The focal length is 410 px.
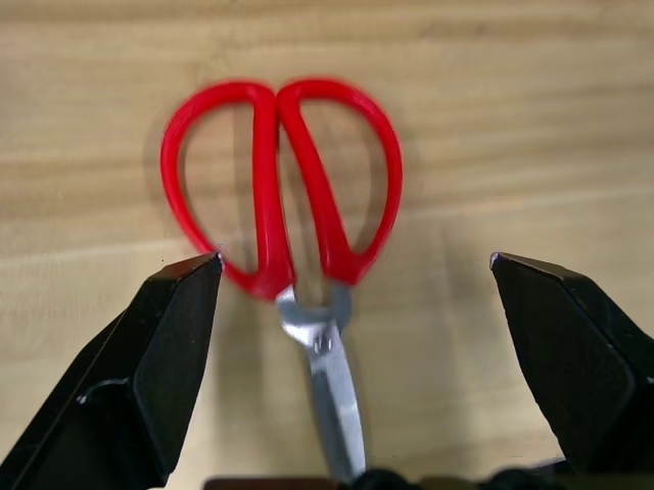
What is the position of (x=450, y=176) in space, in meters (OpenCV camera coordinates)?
(0.050, -0.029, 0.166)

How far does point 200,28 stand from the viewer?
6.73 inches

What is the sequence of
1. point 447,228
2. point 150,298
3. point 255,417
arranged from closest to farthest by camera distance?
point 150,298 → point 255,417 → point 447,228

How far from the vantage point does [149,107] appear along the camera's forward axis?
158 millimetres

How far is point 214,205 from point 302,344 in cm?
6.0

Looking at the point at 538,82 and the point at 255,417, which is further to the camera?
the point at 538,82

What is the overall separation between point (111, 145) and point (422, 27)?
14.5 cm

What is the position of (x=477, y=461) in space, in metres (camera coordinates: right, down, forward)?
(0.052, 0.075, 0.138)

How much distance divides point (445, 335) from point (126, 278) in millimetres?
115

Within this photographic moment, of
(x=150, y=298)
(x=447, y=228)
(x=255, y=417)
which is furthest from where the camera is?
(x=447, y=228)

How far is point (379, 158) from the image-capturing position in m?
0.164

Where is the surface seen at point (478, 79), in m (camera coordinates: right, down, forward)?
(0.068, -0.076, 0.182)

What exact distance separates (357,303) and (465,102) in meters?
0.103

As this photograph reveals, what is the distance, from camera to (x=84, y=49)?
0.530 ft

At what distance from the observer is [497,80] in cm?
18.4

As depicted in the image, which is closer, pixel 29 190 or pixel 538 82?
pixel 29 190

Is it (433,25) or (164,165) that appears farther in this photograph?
(433,25)

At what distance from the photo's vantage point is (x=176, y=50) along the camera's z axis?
166mm

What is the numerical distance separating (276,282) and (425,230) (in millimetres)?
61

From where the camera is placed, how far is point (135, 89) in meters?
0.159

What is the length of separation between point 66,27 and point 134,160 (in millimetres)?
68

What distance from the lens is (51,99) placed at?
6.06 inches

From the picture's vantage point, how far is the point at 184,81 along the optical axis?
16.3cm
